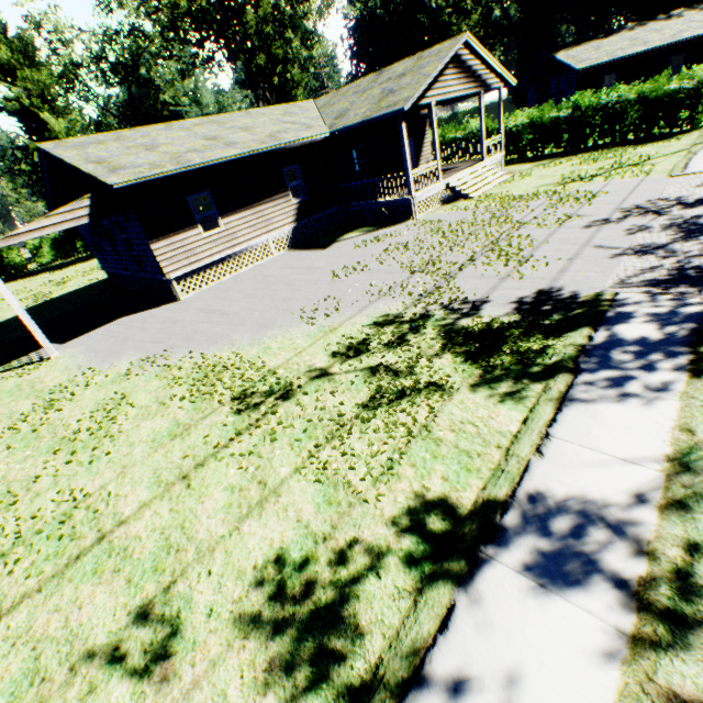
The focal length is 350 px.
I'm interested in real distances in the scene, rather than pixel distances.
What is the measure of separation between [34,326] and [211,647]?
12.8 meters

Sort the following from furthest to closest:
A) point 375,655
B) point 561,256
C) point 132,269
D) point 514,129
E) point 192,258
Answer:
1. point 514,129
2. point 132,269
3. point 192,258
4. point 561,256
5. point 375,655

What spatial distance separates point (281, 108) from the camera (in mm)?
20859

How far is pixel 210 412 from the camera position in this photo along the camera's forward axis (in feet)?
22.6

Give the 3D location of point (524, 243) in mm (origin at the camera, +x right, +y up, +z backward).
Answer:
(5237, 3275, -10641)

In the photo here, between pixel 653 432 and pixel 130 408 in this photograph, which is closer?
pixel 653 432

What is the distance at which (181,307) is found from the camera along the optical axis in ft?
45.0

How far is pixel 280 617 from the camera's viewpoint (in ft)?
11.4

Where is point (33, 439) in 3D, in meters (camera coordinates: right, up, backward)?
(-6.93, -1.93, -7.66)

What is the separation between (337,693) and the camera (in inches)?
114

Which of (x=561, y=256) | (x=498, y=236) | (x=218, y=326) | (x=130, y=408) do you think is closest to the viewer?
(x=130, y=408)

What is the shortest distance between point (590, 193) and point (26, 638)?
18.3 m

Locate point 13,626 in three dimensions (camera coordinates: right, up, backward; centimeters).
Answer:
(-391, -319, -407)

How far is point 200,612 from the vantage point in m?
3.70

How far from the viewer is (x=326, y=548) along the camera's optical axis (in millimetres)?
3963

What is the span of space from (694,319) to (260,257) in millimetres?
15442

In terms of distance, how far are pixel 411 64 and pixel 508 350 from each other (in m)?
17.6

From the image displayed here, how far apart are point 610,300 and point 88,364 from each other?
45.1 ft

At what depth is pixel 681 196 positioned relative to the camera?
1077 cm

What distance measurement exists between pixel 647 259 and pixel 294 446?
8625 millimetres

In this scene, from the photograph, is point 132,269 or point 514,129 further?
point 514,129

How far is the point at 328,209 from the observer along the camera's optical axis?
1917cm

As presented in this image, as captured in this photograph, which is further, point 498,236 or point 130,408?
point 498,236
